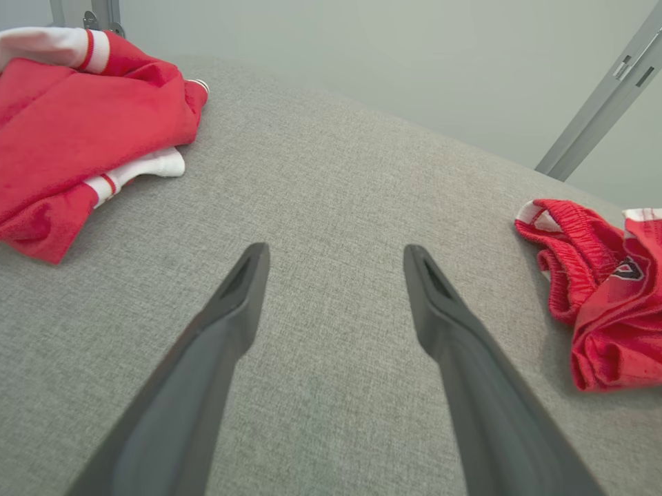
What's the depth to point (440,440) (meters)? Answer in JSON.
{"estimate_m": 0.152}

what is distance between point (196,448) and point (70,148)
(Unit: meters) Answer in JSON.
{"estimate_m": 0.170}

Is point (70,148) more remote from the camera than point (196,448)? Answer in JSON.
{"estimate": true}

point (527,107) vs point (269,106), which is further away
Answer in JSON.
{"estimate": "point (527,107)"}

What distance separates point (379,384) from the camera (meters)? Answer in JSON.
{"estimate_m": 0.161}

